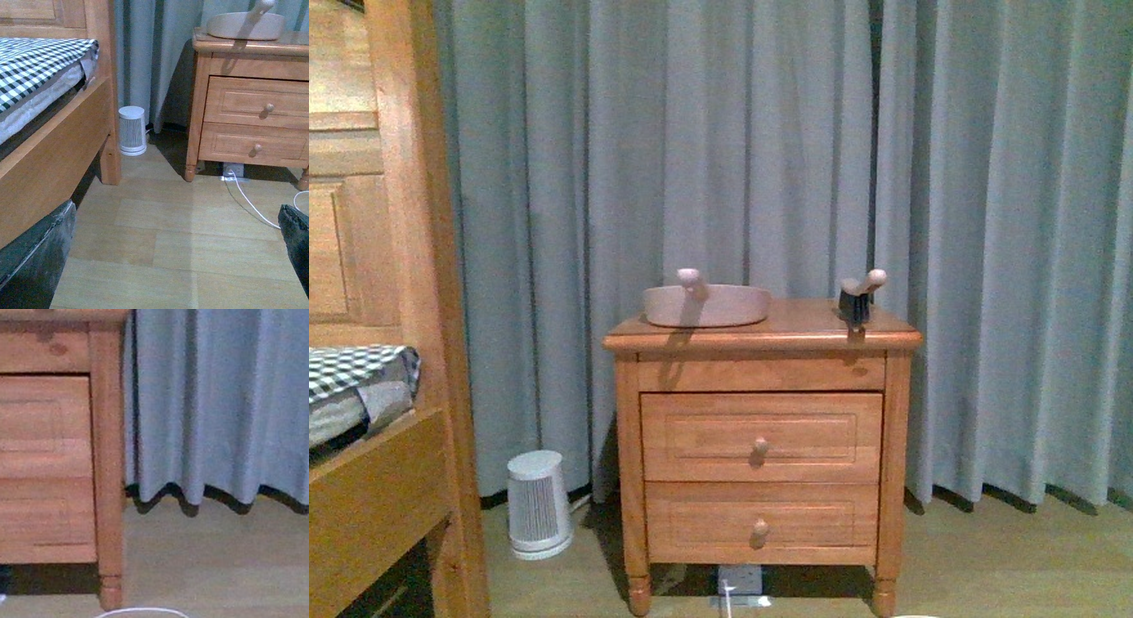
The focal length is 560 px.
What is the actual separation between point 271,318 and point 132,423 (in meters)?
0.329

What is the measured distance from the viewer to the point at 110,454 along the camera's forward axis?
82.9 centimetres

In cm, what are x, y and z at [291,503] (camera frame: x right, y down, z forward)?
(31.1, 9.1, 127.1)

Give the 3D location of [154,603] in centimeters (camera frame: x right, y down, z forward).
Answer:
(0.0, 25.1, 98.9)

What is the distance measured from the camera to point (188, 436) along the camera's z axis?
115.4 cm

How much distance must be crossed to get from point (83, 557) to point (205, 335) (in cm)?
46.2

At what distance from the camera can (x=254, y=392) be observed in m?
1.067

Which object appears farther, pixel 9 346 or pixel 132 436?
pixel 132 436

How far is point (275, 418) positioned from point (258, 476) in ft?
0.397

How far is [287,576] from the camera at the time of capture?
106.8cm

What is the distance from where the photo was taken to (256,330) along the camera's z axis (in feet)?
3.374

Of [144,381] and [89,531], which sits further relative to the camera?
[144,381]

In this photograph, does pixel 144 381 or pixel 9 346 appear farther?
pixel 144 381

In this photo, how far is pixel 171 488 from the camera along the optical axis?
138.6 cm

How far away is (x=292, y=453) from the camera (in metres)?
1.153

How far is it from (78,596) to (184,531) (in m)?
0.313

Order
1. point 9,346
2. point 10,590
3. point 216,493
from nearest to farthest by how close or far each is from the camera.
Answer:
point 9,346 < point 10,590 < point 216,493

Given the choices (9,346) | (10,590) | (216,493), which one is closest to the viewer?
(9,346)

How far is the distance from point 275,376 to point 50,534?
52.2 centimetres

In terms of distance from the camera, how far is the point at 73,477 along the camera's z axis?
84.1cm

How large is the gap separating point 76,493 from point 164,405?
12.78 inches

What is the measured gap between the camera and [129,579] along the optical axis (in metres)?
1.056

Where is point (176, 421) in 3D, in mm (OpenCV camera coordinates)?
(45, -81, 1127)
